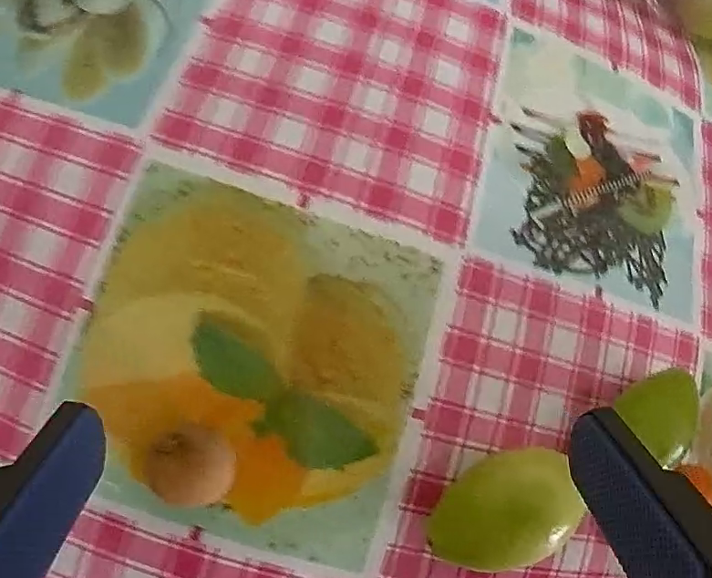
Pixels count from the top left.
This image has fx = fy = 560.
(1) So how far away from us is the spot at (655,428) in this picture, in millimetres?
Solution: Roughly 171 mm.
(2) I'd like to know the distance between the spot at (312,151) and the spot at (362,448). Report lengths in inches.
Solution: Roughly 4.2 in.
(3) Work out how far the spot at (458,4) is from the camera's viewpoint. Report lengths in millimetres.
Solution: Roughly 233 mm.
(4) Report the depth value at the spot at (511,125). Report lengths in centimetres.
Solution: Roughly 22.4 cm.
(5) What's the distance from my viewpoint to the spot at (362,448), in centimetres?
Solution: Roughly 18.1 cm.
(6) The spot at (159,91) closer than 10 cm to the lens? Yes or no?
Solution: No.
